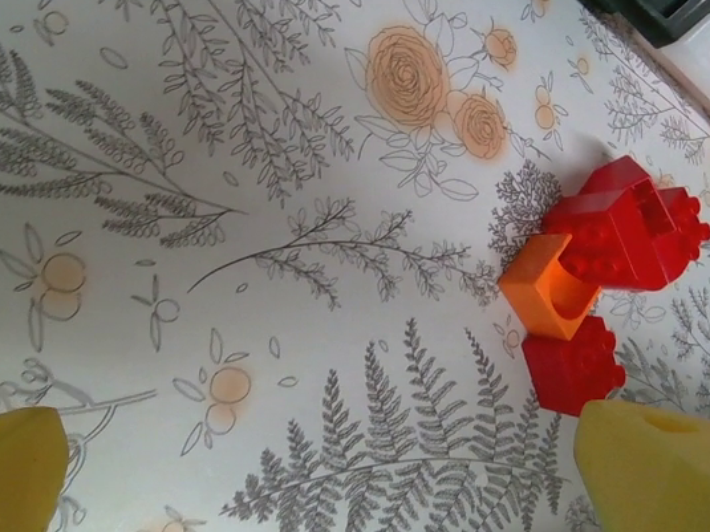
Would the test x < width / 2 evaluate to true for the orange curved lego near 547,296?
No
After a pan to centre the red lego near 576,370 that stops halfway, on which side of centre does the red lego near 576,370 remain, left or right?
Right
